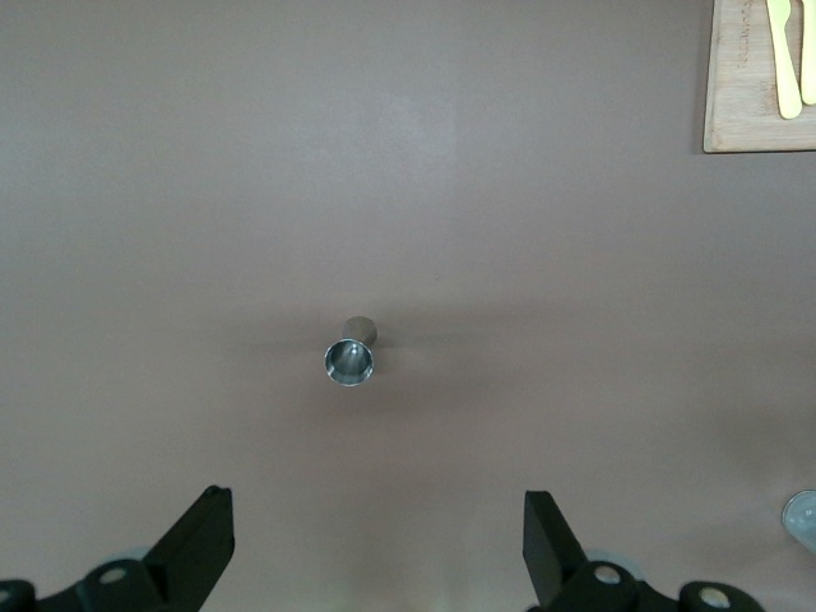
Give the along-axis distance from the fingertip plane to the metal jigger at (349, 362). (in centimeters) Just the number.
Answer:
33.6
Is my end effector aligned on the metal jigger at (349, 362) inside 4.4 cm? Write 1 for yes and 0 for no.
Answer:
0
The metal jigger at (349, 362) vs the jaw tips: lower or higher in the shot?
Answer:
higher
